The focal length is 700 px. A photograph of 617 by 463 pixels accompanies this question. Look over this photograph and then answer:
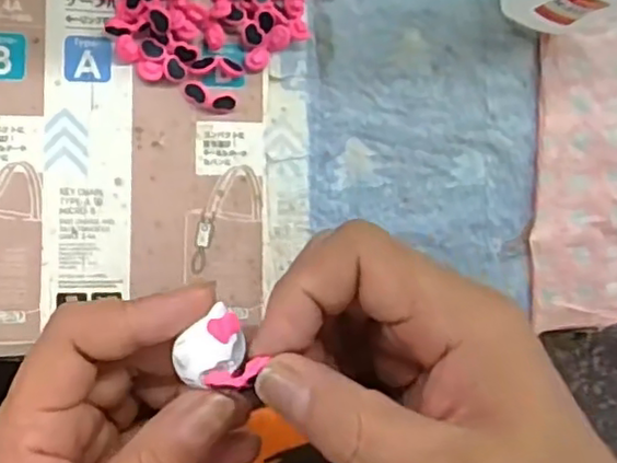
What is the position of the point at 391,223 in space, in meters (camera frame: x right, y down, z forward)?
(0.037, -0.004, 0.333)

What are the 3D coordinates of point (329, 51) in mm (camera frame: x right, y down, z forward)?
(9, -82, 319)

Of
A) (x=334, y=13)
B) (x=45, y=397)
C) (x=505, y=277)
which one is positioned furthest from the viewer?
(x=505, y=277)

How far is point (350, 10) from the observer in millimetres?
322

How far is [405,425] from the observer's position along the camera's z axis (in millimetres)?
212

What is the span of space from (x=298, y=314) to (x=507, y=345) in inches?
2.41

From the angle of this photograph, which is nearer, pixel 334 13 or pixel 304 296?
pixel 304 296

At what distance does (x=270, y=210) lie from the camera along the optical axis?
12.36 inches

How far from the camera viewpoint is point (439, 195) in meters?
0.339

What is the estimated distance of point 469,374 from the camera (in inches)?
8.55

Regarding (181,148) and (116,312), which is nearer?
(116,312)

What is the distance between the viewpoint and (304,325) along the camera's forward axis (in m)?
0.226

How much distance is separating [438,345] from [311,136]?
0.131 metres

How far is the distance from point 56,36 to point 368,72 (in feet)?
0.466

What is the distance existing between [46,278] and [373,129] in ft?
0.529

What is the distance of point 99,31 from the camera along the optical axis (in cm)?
28.4

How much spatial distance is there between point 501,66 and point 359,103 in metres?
0.075

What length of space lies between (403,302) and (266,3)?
0.498ft

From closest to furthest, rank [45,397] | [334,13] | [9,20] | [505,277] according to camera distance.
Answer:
[45,397]
[9,20]
[334,13]
[505,277]

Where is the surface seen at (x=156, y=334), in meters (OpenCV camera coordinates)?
(-0.051, 0.034, 0.232)

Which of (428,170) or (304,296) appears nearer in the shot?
(304,296)

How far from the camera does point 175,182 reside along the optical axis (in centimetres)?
29.9

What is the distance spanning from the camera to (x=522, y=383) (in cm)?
21.8
